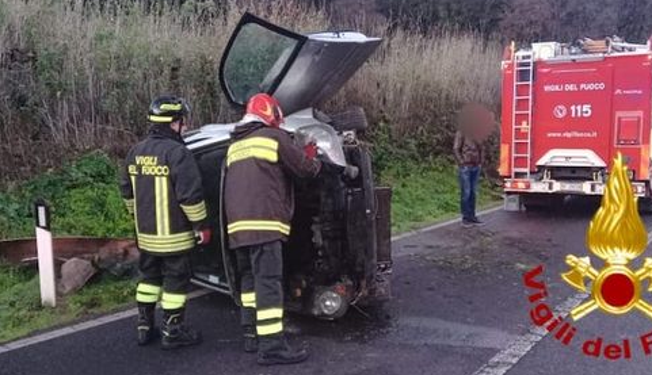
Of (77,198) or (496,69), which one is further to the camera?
(496,69)

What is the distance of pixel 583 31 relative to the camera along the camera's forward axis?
39.4 meters

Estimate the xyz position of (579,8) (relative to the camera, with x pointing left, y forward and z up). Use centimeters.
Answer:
(-1498, 3959, 1057)

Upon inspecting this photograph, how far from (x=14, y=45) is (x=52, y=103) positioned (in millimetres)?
918

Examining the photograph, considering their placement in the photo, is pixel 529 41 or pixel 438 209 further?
pixel 529 41

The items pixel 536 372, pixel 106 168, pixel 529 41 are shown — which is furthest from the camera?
pixel 529 41

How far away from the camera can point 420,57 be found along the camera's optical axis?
16603mm

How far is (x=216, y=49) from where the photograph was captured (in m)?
11.5

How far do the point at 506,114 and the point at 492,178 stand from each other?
4.58 metres

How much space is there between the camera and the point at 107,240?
272 inches

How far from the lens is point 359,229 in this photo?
4.87 metres

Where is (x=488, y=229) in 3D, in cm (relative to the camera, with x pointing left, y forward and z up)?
(-240, 997, -62)

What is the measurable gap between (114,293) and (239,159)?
2329mm

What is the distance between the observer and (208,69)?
1139cm

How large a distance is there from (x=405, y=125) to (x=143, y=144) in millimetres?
11606

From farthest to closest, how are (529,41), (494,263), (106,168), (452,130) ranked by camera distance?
(529,41) → (452,130) → (106,168) → (494,263)

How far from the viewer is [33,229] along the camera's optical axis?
780 centimetres

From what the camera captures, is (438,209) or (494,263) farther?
(438,209)

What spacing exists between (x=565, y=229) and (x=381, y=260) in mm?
5434

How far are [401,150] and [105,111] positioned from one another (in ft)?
23.6

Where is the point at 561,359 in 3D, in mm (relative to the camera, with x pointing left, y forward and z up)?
(-1544, 4431, -1126)

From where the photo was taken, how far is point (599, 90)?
10595mm

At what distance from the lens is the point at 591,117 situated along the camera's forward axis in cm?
1074
